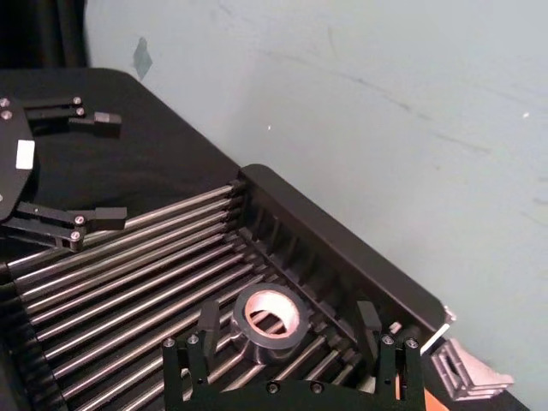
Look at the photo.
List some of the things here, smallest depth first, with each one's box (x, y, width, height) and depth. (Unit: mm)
black roller rack: [0, 165, 450, 246], 249 mm
silver metal bracket: [432, 339, 82, 62], 277 mm

